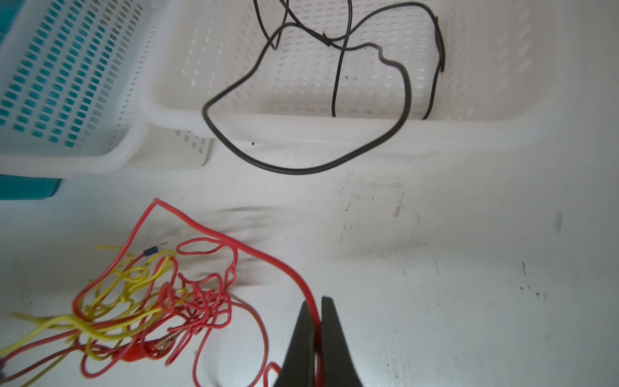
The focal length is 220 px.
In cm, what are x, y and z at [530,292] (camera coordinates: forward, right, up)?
(16.0, 15.8, -7.3)

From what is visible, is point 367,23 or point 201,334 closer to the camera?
point 201,334

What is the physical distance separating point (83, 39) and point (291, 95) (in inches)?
12.36

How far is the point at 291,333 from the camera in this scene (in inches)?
7.63

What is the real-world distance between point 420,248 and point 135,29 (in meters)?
0.511

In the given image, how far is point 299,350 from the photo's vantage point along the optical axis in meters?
0.066

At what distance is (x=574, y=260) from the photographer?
15.9 centimetres

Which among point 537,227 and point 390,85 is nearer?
point 537,227

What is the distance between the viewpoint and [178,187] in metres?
0.269

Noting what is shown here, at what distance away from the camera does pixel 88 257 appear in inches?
10.85

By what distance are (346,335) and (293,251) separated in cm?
8.1

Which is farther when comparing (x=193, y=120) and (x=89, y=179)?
(x=89, y=179)

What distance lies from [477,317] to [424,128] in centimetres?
15.0

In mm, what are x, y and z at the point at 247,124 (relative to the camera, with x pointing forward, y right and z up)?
(127, -41, 35)

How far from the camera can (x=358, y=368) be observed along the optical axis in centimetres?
17.5

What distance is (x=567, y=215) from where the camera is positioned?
0.167 metres

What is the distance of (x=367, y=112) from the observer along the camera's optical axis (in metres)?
0.223
